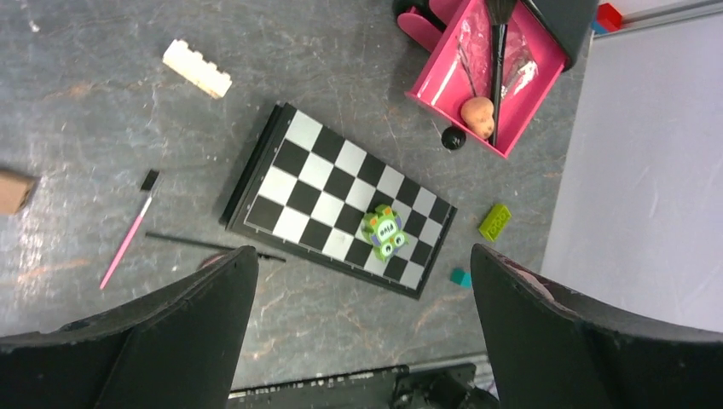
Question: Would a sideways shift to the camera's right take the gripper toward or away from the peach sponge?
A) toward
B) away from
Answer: A

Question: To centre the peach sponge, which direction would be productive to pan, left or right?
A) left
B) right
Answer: B

